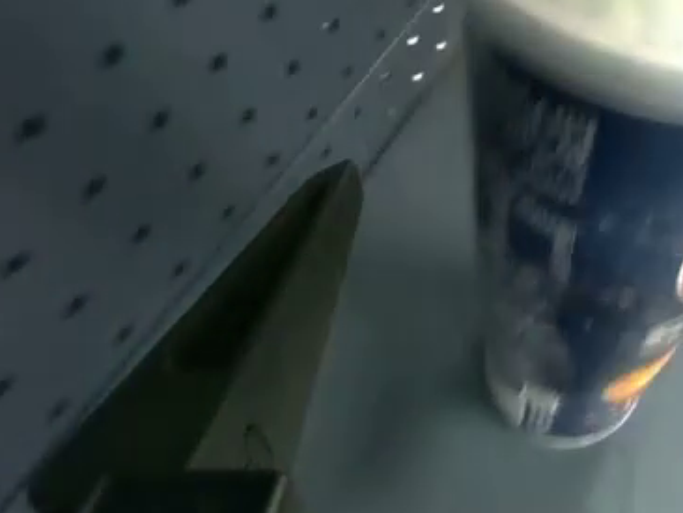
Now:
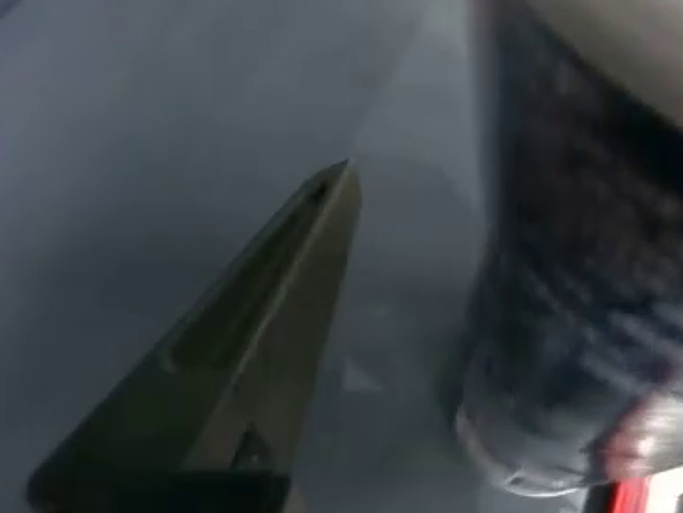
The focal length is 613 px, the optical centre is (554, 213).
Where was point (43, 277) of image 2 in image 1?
[429, 439]
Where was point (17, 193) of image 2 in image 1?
[396, 356]
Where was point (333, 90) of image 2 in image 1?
hidden
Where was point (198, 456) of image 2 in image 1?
on the gripper
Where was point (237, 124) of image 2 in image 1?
hidden
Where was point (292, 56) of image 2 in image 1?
hidden
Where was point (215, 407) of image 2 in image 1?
on the gripper
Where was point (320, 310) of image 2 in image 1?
on the gripper
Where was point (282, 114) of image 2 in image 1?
hidden
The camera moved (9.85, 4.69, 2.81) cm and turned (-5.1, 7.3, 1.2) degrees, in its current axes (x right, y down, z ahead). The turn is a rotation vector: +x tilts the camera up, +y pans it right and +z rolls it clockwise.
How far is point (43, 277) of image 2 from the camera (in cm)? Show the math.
Match in image 1: (429, 439)
Lens distortion: small
Without the rotation = (429, 439) rotated by (5.1, -7.3, -1.2) degrees = (354, 389)
Parallax in x = 354 - 43 = 311 px
Pixels from centre = 354 - 554 = -200 px
Depth = (focal length * move right - pixels from centre * move ahead) / parallax = (613 * 9.85 - (-200) * 2.81) / 311 = (6038.05 - (-562)) / 311 = 6600.05 / 311 = 21.2 cm
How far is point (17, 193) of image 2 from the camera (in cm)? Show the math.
Match in image 1: (396, 356)
Lens distortion: small
Without the rotation = (396, 356) rotated by (5.1, -7.3, -1.2) degrees = (316, 308)
Parallax in x = 316 - 17 = 299 px
Pixels from centre = 316 - 554 = -238 px
Depth = (focal length * move right - pixels from centre * move ahead) / parallax = (613 * 9.85 - (-238) * 2.81) / 299 = (6038.05 - (-668.78)) / 299 = 6706.83 / 299 = 22.4 cm
